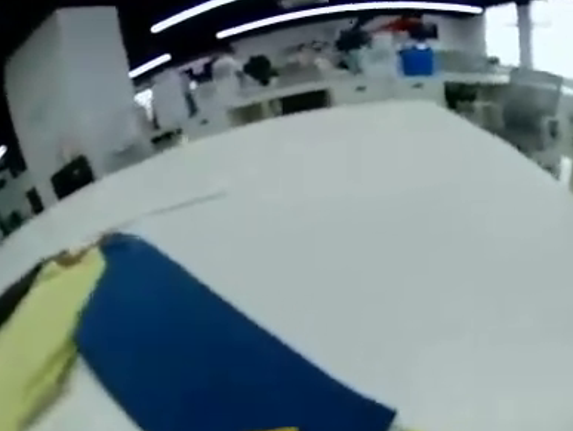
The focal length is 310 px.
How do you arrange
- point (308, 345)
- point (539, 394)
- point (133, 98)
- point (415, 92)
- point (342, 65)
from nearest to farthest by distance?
point (539, 394) < point (308, 345) < point (415, 92) < point (133, 98) < point (342, 65)

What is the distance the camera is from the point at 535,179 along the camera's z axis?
0.972 feet

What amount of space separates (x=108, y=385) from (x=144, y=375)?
0.036 metres

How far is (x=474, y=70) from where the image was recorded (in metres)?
3.649

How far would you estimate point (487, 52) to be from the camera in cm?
493.0

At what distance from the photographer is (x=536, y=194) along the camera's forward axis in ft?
0.872

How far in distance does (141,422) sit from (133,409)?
13mm

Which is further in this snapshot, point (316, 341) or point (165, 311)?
point (165, 311)

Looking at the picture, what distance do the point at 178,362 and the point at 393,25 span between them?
6.960 m

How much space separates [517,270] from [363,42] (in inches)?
250.61

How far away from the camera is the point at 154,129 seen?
258.1 centimetres

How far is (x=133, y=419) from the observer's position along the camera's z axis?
0.149 metres

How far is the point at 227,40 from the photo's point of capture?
5.924m

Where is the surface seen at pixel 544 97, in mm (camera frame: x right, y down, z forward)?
(1752, -1019, 1586)

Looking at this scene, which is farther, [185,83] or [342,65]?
[342,65]

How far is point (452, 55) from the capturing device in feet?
10.835

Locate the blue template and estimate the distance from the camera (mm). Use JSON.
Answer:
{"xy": [210, 357], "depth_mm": 179}

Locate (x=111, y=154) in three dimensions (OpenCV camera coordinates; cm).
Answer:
(-172.2, -68.3, 270.0)
